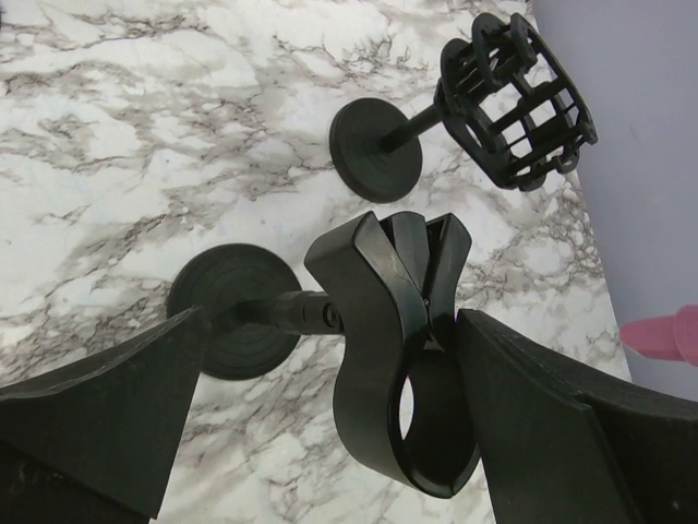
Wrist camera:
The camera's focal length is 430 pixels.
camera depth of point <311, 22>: 43 centimeters.
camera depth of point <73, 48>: 31 centimeters.
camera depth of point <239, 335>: 33 centimeters.
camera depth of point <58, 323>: 29 centimeters.
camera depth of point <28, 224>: 28 centimeters.
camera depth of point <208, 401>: 33 centimeters.
